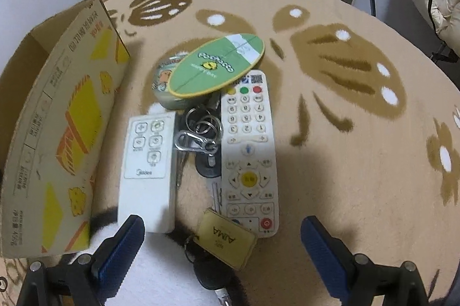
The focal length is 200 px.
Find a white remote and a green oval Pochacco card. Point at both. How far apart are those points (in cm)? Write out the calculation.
White remote: pixel (249, 169), depth ≈ 14.8 cm
Green oval Pochacco card: pixel (222, 60), depth ≈ 16.7 cm
Gap in the image plane ≈ 10.2 cm
Depth gap = 16.7 - 14.8 = 1.9 cm
Distance = √(gap in the image plane² + depth gap²) = √(10.2² + 1.9²) = 10.4 cm
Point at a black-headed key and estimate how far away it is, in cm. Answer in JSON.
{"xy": [213, 274], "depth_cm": 13.4}
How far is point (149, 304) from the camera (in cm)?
13.2
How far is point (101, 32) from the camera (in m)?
0.144
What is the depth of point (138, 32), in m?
0.232
